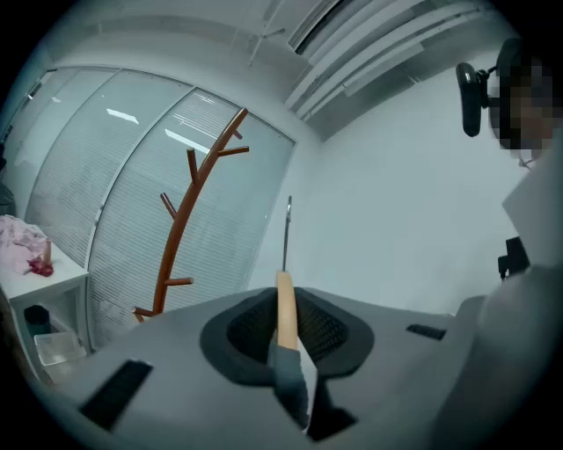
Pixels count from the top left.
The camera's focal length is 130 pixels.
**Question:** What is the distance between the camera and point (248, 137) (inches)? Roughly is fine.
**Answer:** It's about 34 inches away.

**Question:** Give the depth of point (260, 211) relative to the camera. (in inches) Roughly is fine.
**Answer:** 36 inches.

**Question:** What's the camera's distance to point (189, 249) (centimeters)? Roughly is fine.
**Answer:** I'd estimate 67 centimeters.

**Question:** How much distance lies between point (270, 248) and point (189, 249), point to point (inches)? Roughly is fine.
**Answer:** About 20 inches apart.

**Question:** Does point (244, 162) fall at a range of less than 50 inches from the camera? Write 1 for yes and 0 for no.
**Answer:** 1

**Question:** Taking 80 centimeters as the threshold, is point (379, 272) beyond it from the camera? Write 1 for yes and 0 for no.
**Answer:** 0

